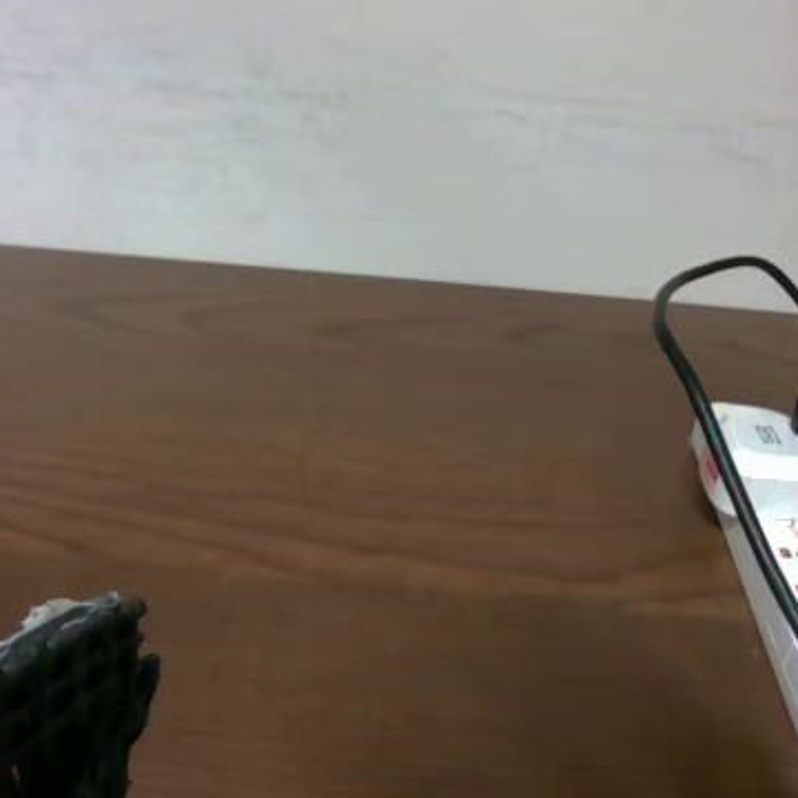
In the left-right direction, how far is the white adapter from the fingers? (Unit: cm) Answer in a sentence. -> I'd say 15.5 cm to the right.
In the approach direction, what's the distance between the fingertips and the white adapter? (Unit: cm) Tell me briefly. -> Approximately 24.1 cm.
